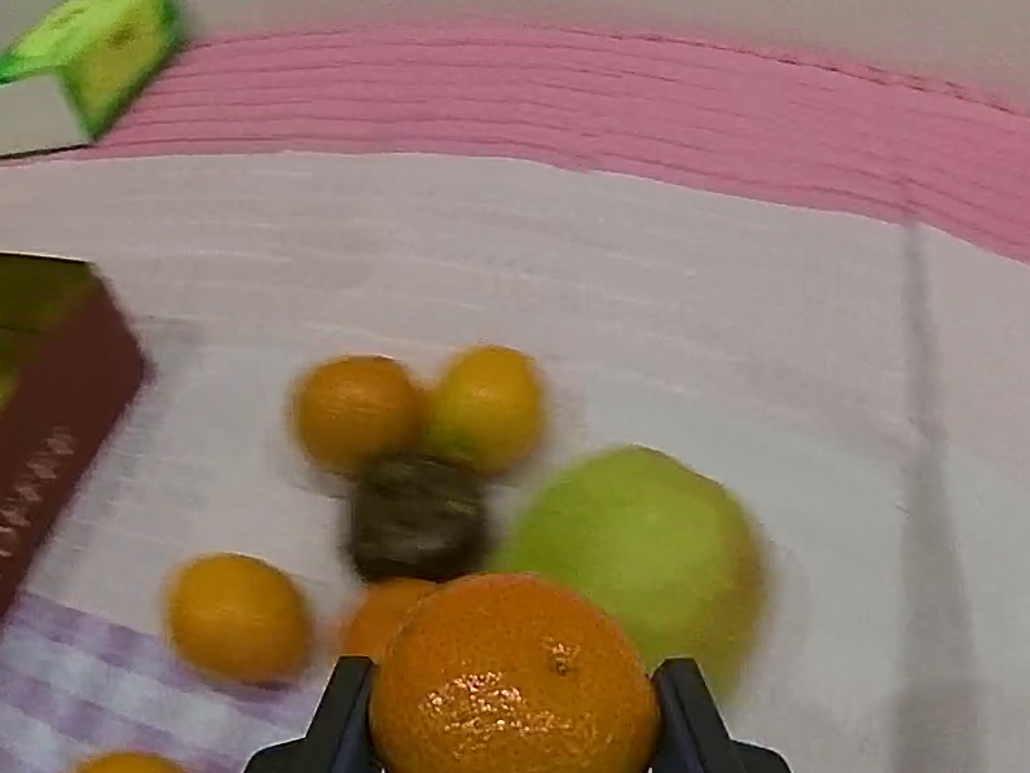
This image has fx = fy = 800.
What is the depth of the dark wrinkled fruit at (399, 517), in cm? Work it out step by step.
Actual size: about 3.8 cm
Edges: (348, 517), (487, 517)
Size in the image = 487 - 348 = 139 px
Depth = focal length * actual size / size in the image = 800 * 3.8 / 139 = 21.9 cm
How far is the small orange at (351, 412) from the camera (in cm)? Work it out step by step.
Actual size: about 3.8 cm
Edges: (298, 439), (412, 382)
Size in the image = sqrt((412 - 298)^2 + (439 - 382)^2) = 127 px
Depth = focal length * actual size / size in the image = 800 * 3.8 / 127 = 23.9 cm
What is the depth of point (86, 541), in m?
0.243
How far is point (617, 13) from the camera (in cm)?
40.2
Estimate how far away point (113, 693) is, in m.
0.210
